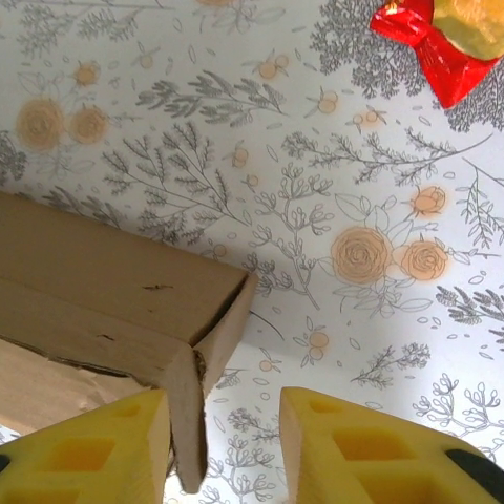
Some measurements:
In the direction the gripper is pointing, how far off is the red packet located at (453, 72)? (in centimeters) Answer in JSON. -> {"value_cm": 19.9}
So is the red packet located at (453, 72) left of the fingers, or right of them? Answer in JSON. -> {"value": "right"}
